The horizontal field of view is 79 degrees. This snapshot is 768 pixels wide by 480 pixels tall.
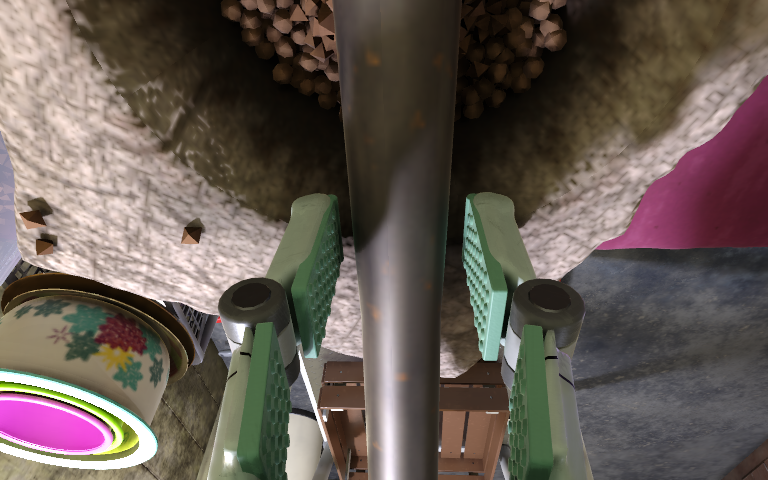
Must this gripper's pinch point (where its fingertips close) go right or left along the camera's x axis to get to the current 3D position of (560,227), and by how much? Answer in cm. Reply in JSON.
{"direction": "right", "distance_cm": 5.2}

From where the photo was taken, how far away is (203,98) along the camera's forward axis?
0.484 feet

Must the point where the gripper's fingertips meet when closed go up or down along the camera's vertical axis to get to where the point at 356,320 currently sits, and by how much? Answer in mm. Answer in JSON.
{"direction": "down", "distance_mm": 29}

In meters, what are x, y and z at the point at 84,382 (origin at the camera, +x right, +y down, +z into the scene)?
(-0.363, 0.173, 0.567)

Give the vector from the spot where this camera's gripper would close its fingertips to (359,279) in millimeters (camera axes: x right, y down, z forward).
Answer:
(-13, 8, 8)

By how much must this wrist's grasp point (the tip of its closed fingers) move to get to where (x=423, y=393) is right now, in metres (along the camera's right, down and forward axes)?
(0.008, 0.045, 0.013)

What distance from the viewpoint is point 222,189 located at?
149 millimetres

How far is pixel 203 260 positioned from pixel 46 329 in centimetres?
55.8

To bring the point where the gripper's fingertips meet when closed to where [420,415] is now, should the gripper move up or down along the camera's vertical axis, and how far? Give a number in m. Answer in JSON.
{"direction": "down", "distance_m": 0.053}

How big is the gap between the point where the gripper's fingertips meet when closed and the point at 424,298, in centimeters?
1.5

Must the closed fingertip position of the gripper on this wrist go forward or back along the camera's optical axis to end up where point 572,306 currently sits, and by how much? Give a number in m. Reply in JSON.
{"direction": "back", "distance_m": 0.039}

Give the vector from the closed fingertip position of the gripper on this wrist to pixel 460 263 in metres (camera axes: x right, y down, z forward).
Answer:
(0.022, 0.004, 0.028)

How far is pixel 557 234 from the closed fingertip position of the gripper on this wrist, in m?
0.055

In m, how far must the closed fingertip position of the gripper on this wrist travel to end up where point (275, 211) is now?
0.048

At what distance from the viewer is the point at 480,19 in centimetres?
14.4

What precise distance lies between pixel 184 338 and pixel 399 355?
684 millimetres

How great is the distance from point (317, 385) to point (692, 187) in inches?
42.43

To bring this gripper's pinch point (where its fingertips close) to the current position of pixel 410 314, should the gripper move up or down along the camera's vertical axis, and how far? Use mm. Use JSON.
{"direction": "down", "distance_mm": 18}

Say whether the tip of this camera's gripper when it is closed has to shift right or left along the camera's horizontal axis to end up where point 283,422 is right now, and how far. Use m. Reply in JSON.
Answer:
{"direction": "left", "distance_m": 0.026}

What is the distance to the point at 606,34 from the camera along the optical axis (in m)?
0.135
